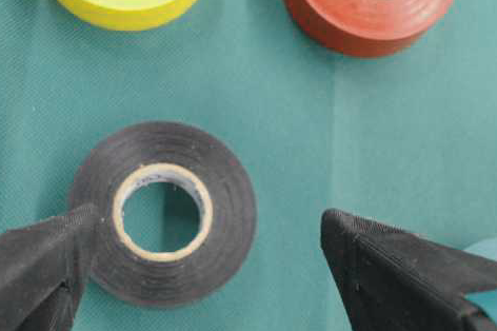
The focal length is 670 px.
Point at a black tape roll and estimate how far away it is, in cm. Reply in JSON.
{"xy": [151, 152], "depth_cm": 24.7}
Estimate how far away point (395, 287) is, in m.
0.120
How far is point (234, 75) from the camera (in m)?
0.277
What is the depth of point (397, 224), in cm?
27.0
